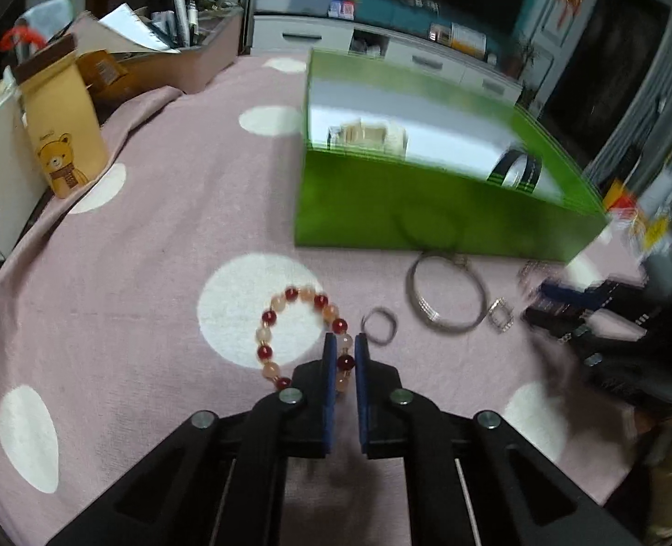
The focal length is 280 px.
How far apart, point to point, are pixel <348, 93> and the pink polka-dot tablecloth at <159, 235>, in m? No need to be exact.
0.24 metres

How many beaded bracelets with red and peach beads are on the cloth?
Just one

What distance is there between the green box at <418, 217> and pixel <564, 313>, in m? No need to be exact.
0.13 metres

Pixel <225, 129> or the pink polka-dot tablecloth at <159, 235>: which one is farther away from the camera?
pixel <225, 129>

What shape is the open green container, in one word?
Rectangular

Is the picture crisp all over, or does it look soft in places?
It looks somewhat soft, with noticeable blur on the green box and the objects at the right.

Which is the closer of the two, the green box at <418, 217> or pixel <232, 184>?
the green box at <418, 217>

